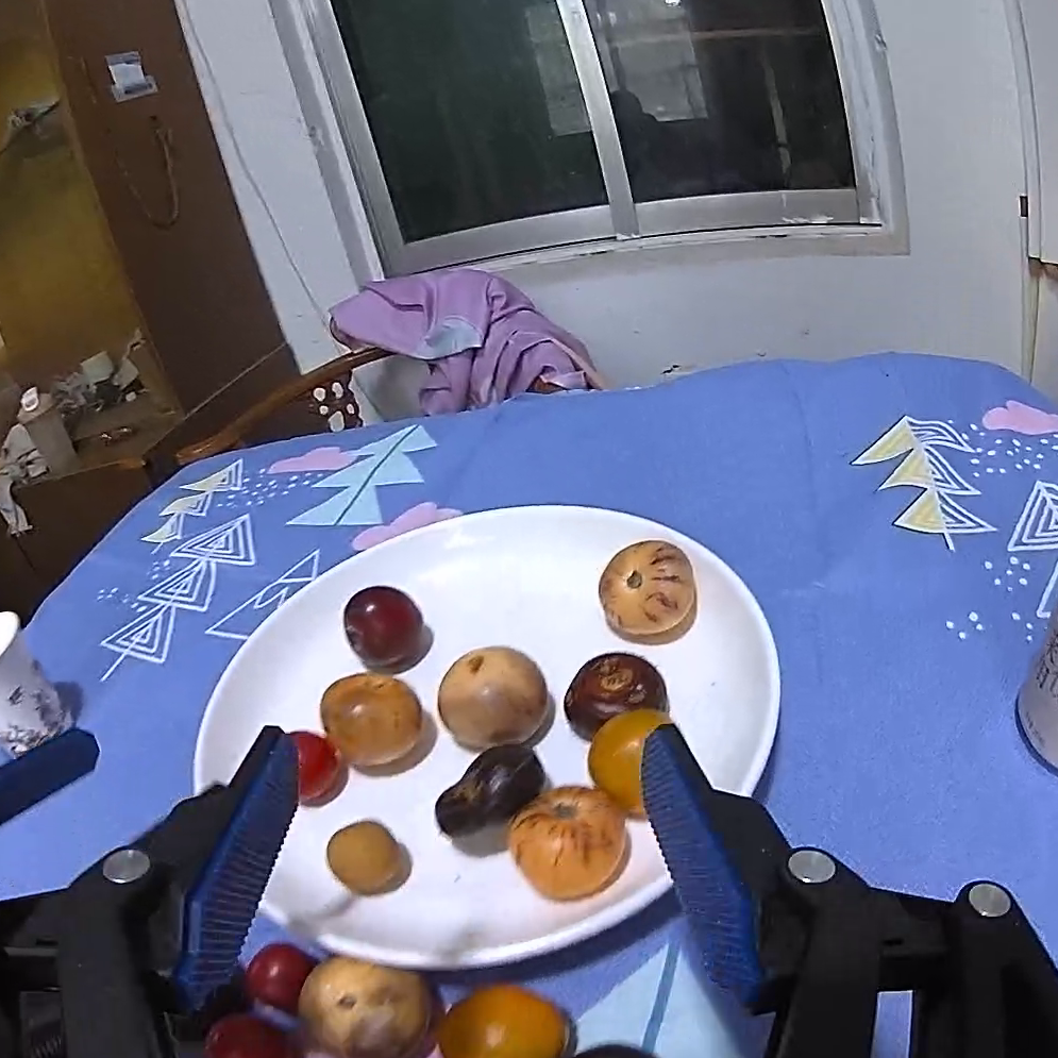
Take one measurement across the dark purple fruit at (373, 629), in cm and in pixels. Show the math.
Real span ≈ 3.8 cm
Edges: (347, 636), (421, 618)
Apparent span = √((421 - 347)² + (636 - 618)²) = 76 px
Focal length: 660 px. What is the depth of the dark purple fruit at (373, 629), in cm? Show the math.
Distance from the camera = focal length × real span / apparent span = 660 × 3.8 / 76 = 33.0 cm
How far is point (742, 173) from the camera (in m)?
1.10
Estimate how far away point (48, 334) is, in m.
1.20
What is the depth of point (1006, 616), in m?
0.25
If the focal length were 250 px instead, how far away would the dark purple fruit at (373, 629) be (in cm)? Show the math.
Distance from the camera = focal length × real span / apparent span = 250 × 3.8 / 76 = 12.5 cm
